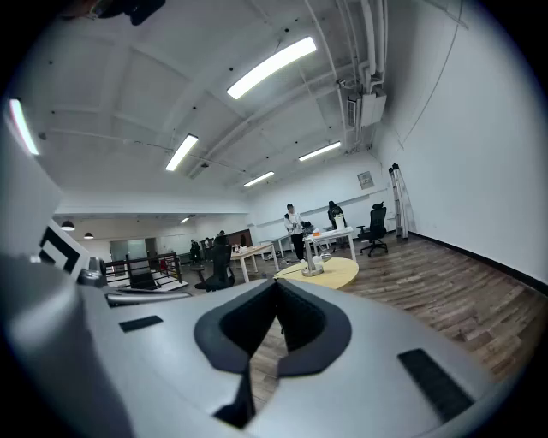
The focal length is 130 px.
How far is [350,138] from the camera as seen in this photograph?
3352 millimetres

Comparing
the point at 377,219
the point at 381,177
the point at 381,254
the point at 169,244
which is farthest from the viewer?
the point at 169,244

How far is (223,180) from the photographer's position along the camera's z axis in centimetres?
495.0

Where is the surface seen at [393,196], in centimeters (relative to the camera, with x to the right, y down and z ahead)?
(360.0, -58.7, 310.4)

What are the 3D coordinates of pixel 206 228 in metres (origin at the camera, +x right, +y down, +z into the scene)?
(-3.733, 0.726, 6.576)

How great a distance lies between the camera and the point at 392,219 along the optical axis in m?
3.313

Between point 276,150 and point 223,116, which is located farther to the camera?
point 276,150

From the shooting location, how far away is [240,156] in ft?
12.402

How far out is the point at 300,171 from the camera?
198.86 inches

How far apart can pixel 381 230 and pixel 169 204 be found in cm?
570.9

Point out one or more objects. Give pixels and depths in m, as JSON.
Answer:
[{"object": "lamp", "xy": [312, 264], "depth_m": 0.835}]

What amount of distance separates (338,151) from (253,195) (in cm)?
420.2

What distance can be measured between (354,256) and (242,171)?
12.725ft

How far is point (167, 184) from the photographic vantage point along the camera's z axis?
3297 mm

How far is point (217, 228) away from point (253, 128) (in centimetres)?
537.0

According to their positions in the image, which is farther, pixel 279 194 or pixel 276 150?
pixel 279 194

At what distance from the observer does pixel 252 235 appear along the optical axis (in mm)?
6380

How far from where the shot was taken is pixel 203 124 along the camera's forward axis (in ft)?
7.744
